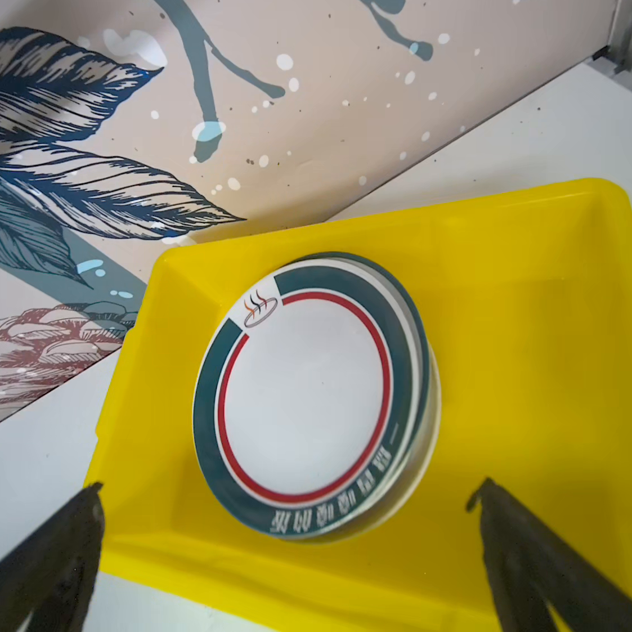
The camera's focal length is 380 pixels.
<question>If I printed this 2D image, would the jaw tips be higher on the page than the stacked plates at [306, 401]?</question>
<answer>No</answer>
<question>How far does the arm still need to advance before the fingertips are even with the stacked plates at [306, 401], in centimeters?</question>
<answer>15.3 centimeters</answer>
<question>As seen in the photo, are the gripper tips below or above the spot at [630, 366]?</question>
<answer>Below</answer>
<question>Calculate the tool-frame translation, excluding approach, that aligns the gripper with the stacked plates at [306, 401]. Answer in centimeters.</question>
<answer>Right by 1.3 centimeters, then down by 10.8 centimeters</answer>
